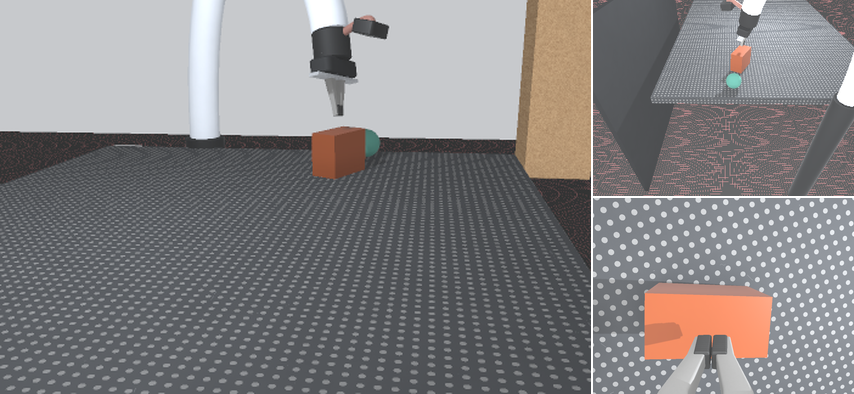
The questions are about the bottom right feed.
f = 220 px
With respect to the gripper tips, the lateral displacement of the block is 0.7 centimetres to the left.
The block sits 16.3 centimetres from the camera.
